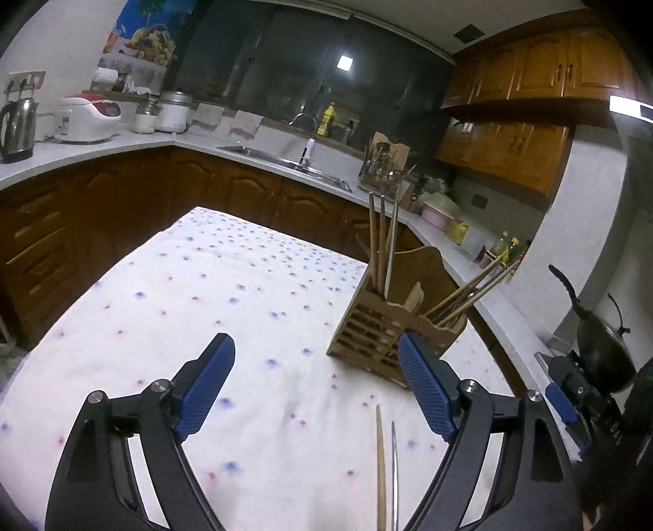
From where the picture was taken, the slatted wooden utensil holder at pixel (390, 327) is about 29.4 centimeters away.
Along the camera's viewing axis, pixel (529, 300) is 69.7 centimeters out.
Comparing pixel (175, 117) and pixel (467, 396), the smaller distance from the camera belongs to pixel (467, 396).
Along the camera's viewing axis, pixel (424, 369) is 8.3 centimeters out.
The distance between the lens and pixel (277, 439) is 20.4 centimeters.
